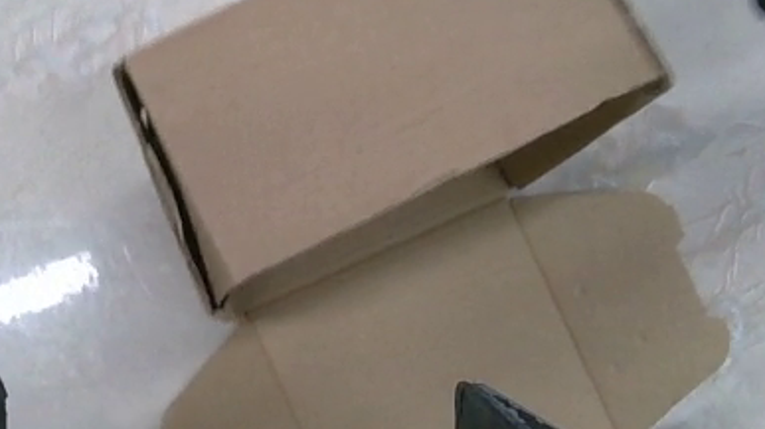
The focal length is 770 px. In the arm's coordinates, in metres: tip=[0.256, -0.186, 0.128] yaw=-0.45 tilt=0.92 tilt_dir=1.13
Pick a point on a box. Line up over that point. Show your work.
Box: at (342, 129)
Where the gripper would land: (244, 367)
Gap right in the image ≈ 0.024 m
Gap up in the image ≈ 0.056 m
Image right, in the arm's axes = (cos(yaw), sin(yaw)) = (cos(-0.45), sin(-0.45)) = (0.900, -0.435)
Image up, in the arm's axes = (-sin(yaw), cos(yaw)) = (0.435, 0.900)
Move = gap right × image right + gap up × image up = 0.024 × (0.900, -0.435) + 0.056 × (0.435, 0.900) = (0.046, 0.040) m
Target = tip + move = (0.256, -0.186) + (0.046, 0.040) = (0.302, -0.146) m
Distance to move = √(0.046² + 0.040²) = 0.061 m
Already lined up (within 0.02 m)? 0.061 ≥ 0.02, so no
